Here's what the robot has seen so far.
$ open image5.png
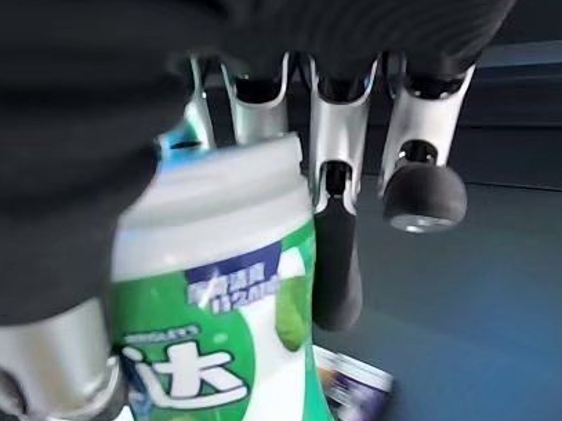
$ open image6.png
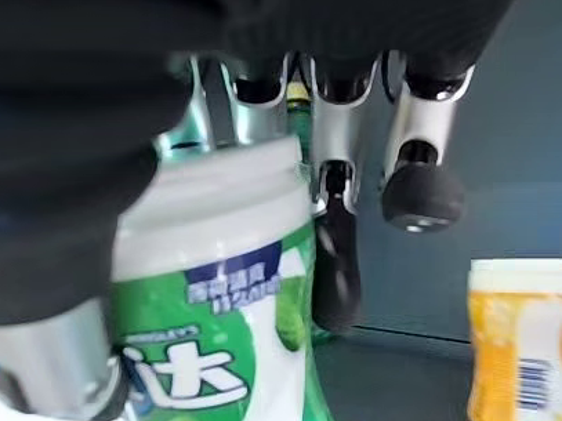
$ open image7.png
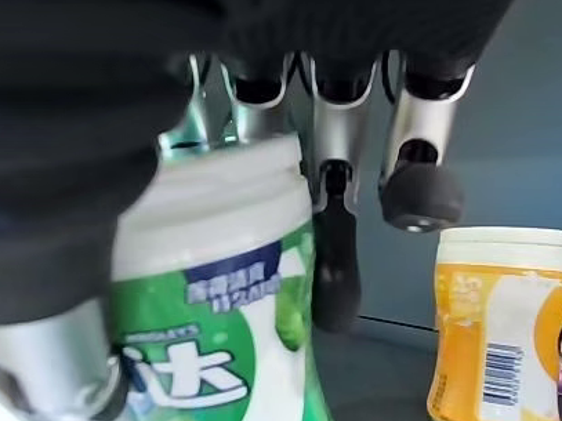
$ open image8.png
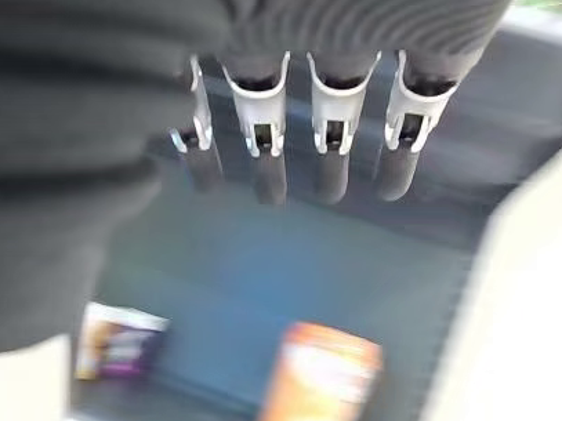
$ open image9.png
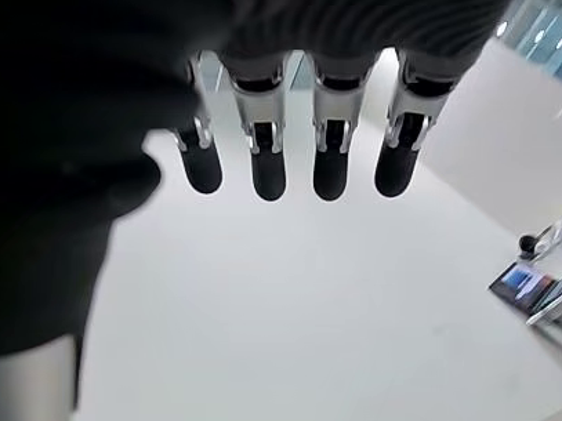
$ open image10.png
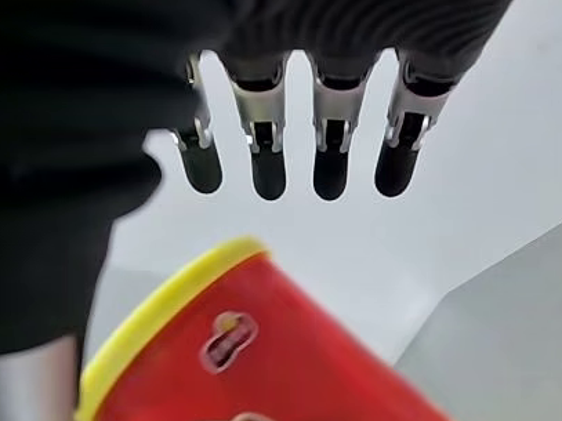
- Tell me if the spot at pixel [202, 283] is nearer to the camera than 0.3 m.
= yep
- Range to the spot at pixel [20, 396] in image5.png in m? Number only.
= 0.076
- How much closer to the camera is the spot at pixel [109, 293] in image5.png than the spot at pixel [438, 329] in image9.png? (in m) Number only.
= 1.131
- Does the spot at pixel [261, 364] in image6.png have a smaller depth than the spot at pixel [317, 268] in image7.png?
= yep
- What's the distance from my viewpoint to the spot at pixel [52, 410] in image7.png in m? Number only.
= 0.079
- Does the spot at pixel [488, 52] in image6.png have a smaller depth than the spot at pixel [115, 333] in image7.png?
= nope
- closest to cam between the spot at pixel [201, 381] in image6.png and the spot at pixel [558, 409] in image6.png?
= spot at pixel [201, 381] in image6.png
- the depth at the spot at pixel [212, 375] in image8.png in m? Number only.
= 0.555
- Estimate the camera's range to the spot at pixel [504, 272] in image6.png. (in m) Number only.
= 0.244
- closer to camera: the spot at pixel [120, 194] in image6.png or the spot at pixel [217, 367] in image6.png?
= spot at pixel [120, 194] in image6.png
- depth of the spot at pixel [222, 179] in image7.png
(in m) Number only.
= 0.084
